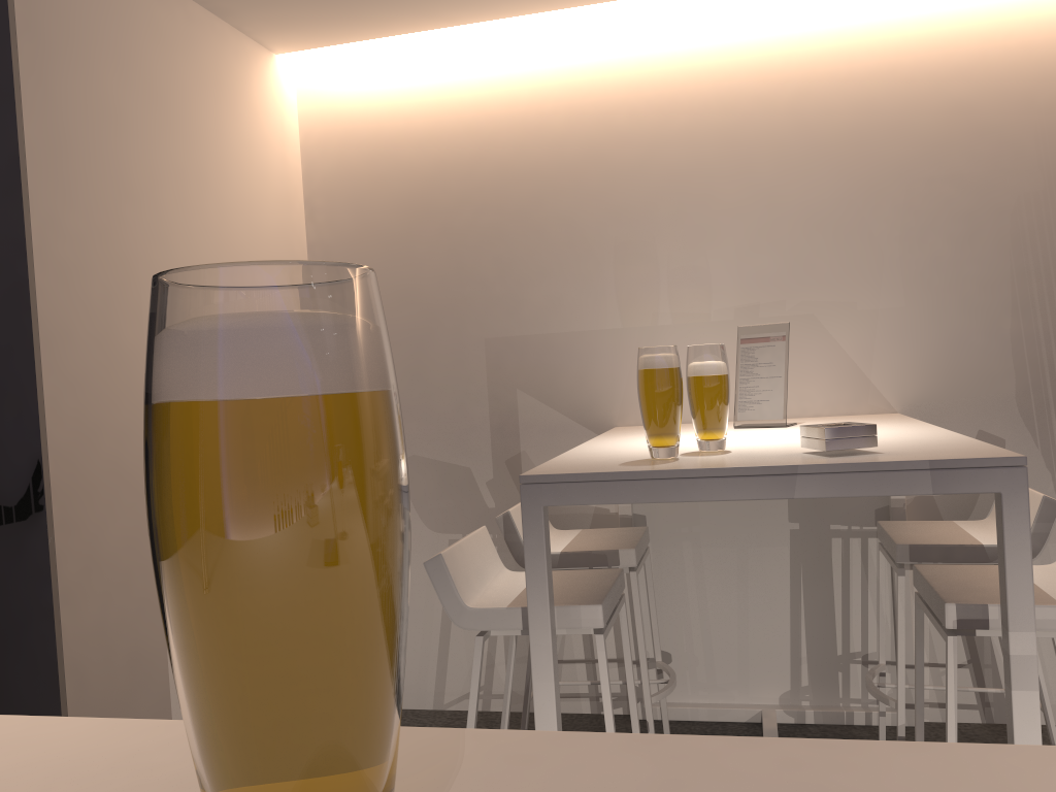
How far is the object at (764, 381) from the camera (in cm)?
294.9
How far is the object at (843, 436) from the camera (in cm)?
202.0
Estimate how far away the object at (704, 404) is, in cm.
223.7
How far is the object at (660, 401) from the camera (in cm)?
213.1
